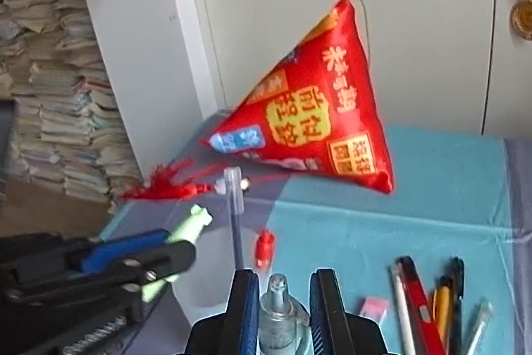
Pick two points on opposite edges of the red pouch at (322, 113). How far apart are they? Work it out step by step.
Real span ≈ 17.7 cm
Edge pixels: (274, 67), (394, 184)
Span in pixels = √((394 − 274)² + (184 − 67)²) = 168 px
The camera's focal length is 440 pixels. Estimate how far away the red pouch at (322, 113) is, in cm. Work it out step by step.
Distance from the camera = focal length × real span ÷ span in pixels = 440 × 17.7 ÷ 168 = 46.4 cm
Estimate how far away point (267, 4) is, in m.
0.73
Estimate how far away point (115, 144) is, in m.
1.15
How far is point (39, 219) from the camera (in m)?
1.32
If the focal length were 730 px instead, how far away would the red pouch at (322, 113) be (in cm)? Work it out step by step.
Distance from the camera = focal length × real span ÷ span in pixels = 730 × 17.7 ÷ 168 = 76.9 cm
